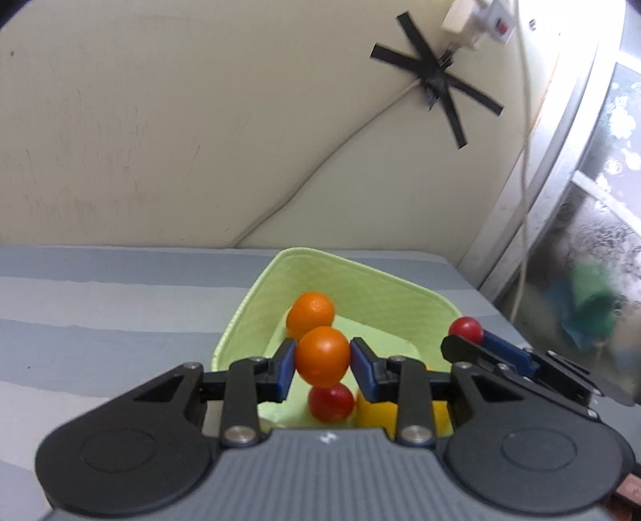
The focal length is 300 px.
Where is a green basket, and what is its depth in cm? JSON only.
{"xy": [384, 292], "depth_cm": 27.2}
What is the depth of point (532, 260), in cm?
46.4
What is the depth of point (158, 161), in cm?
24.2
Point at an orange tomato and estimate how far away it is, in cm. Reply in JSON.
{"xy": [323, 355], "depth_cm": 13.8}
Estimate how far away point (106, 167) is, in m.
0.219
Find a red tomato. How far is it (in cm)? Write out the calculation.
Location: (331, 402)
Edges: (308, 407), (355, 400)
Span in pixels = √((355 − 308)² + (407 − 400)²) = 48 px
True span ≈ 2.9 cm
Distance from the camera = focal length × true span / span in pixels = 300 × 2.9 / 48 = 18.1 cm
